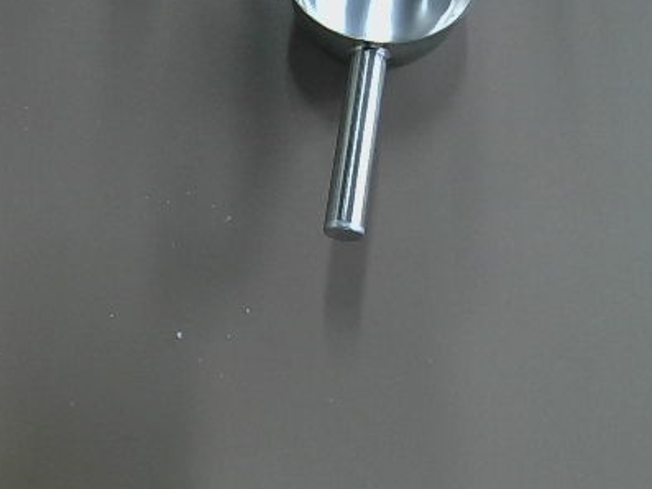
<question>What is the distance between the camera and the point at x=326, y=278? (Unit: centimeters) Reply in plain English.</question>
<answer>Looking through the camera, the point at x=326, y=278 is about 39.5 centimeters away.</answer>
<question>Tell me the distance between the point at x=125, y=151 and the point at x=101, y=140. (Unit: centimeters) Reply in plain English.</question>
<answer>The distance of the point at x=125, y=151 from the point at x=101, y=140 is about 1.5 centimeters.</answer>
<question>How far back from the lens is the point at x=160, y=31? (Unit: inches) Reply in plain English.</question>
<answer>Seen from the camera, the point at x=160, y=31 lies at a depth of 16.3 inches.</answer>
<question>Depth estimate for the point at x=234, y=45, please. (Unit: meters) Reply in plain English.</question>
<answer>The range from the camera to the point at x=234, y=45 is 0.414 meters.</answer>
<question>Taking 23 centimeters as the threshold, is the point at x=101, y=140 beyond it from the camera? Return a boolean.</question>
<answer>True</answer>
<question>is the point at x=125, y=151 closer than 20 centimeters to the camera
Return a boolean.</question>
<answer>False</answer>
